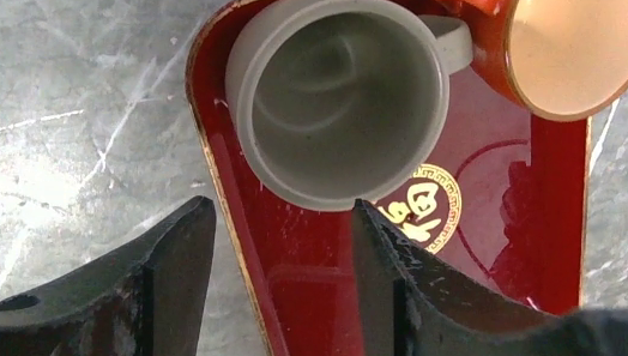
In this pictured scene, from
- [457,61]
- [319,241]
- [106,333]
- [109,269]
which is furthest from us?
[319,241]

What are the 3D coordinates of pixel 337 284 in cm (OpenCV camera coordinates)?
(1.1, 5.1, 25.1)

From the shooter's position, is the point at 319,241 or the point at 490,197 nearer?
the point at 319,241

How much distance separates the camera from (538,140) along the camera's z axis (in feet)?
0.829

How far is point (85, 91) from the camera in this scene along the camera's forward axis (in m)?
0.181

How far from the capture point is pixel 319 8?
138mm

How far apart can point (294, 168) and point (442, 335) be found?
0.116 meters

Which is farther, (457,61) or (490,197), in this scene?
(490,197)

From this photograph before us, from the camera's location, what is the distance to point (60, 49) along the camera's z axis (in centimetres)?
17.2

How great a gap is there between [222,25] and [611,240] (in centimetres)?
26.1

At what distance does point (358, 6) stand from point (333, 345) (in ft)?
0.596

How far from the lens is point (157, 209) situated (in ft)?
0.683

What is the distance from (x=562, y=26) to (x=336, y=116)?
0.082 m

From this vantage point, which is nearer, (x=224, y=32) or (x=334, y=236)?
(x=224, y=32)

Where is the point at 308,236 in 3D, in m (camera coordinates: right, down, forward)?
(-0.002, 0.026, 0.234)

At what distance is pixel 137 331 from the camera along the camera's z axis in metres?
0.084

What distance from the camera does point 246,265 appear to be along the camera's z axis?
0.215 m

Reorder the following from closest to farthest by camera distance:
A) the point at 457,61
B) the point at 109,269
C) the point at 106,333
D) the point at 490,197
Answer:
the point at 106,333 < the point at 109,269 < the point at 457,61 < the point at 490,197

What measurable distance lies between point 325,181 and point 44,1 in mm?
110

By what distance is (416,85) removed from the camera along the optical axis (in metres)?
0.166

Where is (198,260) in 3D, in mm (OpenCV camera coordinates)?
(-28, 20, 128)

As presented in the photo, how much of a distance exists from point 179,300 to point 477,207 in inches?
7.28

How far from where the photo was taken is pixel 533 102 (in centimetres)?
17.2
